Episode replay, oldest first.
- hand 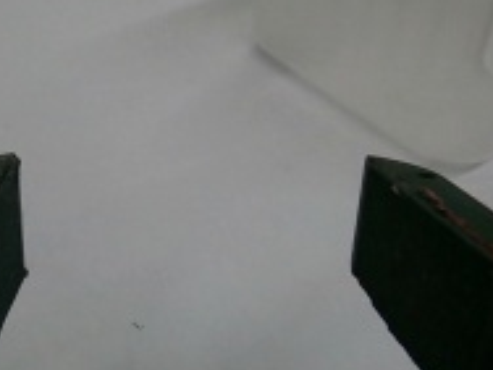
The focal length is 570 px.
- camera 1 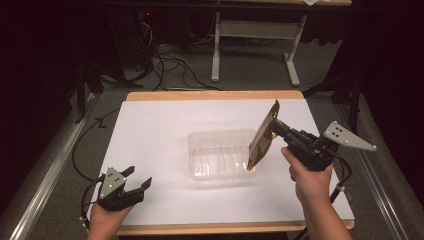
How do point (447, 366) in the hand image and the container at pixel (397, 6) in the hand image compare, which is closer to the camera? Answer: point (447, 366) in the hand image
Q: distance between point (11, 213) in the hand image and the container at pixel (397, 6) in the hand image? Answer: approximately 17.6 centimetres
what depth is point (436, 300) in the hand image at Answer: approximately 8.7 centimetres
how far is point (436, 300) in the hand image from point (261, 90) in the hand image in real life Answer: approximately 20.8 centimetres
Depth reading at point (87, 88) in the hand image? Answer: approximately 27.7 centimetres
